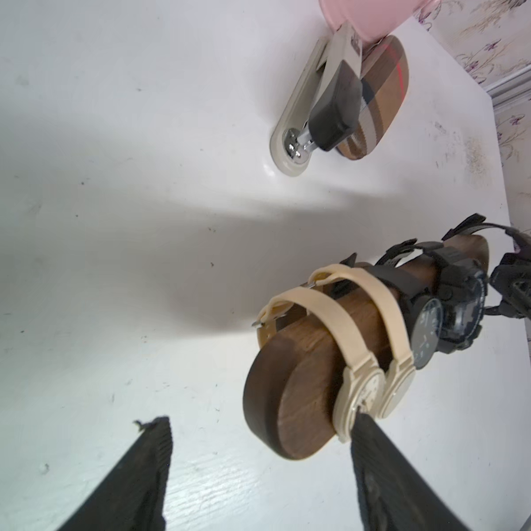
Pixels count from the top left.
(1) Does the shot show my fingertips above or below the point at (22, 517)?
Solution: above
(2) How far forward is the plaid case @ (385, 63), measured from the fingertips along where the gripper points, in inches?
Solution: 10.8 inches
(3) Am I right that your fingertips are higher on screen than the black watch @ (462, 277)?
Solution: no
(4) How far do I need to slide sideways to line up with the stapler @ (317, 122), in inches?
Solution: right 1.5 inches
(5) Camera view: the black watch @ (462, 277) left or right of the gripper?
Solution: right
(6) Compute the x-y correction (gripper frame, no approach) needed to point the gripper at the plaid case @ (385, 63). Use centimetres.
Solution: right 11.8 centimetres; up 11.8 centimetres
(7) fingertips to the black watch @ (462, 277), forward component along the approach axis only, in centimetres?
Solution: 9.9 centimetres
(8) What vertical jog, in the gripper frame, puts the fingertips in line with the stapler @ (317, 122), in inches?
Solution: up 3.0 inches
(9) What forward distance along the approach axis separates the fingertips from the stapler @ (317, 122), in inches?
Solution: 6.4 inches
